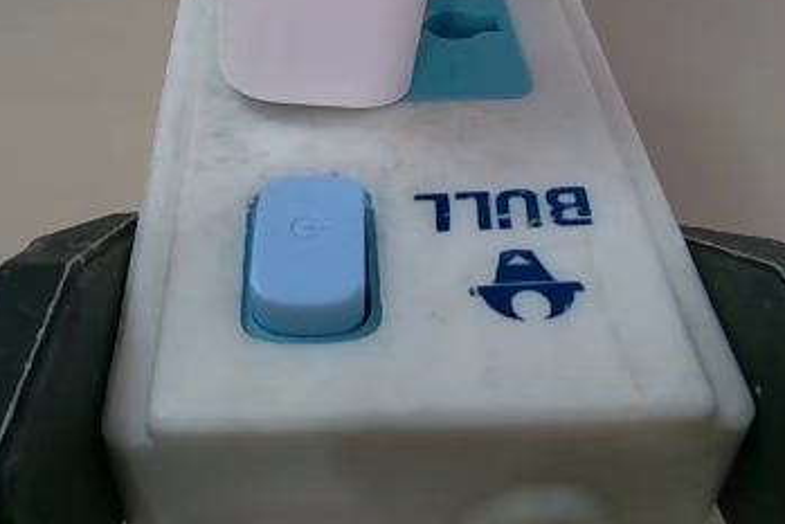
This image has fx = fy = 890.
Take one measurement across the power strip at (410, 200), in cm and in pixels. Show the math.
Real size ≈ 5.5 cm
Edges: (154, 156), (684, 248)
Size in pixels = √((684 - 154)² + (248 - 156)²) = 538 px
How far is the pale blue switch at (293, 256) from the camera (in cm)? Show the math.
Real size ≈ 1.0 cm
Edges: (250, 256), (365, 256)
Size in pixels = 365 - 250 = 115 px
Depth = focal length × real size / size in pixels = 890 × 1.0 / 115 = 7.7 cm
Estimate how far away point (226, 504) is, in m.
0.076
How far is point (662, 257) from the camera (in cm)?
8.3
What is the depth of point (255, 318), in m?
0.078
